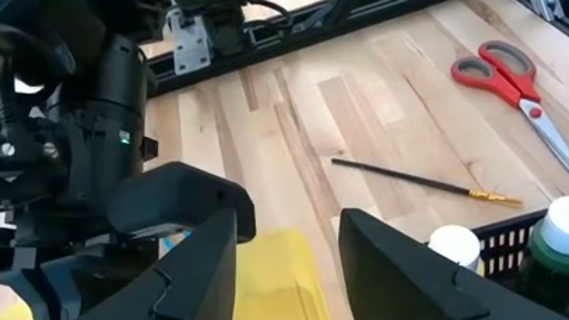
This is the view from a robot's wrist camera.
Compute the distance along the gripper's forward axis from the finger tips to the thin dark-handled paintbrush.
25.3 cm from the fingertips.
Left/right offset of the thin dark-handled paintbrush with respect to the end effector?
It comes to 18.3 cm to the right.
